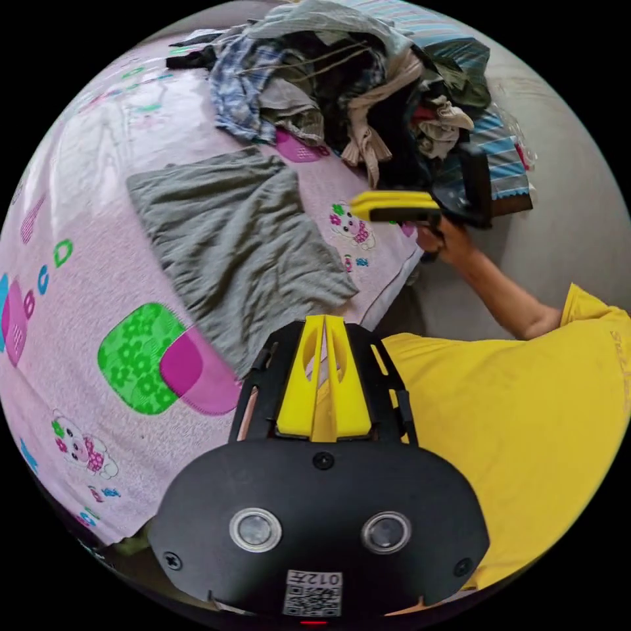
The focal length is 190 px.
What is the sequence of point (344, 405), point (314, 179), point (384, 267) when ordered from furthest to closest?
point (384, 267)
point (314, 179)
point (344, 405)

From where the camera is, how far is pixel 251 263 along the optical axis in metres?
0.296

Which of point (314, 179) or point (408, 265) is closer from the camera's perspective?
point (314, 179)

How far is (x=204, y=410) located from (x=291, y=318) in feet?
0.703

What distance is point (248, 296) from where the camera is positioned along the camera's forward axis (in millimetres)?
287

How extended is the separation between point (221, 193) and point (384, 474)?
0.396 meters

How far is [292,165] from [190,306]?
0.400 metres

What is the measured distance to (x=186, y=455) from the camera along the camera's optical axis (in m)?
0.205

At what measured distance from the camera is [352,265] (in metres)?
0.444

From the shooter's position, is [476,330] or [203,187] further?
[476,330]

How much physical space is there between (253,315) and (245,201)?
213 mm

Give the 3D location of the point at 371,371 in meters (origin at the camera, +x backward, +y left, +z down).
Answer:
(-0.084, -0.026, 0.023)

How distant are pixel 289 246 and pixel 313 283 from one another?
8.5 cm

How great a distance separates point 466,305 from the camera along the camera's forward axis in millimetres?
1523

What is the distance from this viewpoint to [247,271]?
0.290 m

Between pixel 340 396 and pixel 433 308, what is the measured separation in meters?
2.316

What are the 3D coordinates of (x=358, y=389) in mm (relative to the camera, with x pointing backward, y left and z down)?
(-76, -18, 29)

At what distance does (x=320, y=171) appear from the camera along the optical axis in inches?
16.06

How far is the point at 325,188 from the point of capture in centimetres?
41.5

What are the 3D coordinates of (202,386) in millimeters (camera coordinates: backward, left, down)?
(-246, 178, 99)

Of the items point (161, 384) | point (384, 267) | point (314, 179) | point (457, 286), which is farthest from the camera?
point (457, 286)

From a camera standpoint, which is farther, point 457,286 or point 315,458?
point 457,286

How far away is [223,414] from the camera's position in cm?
26.0
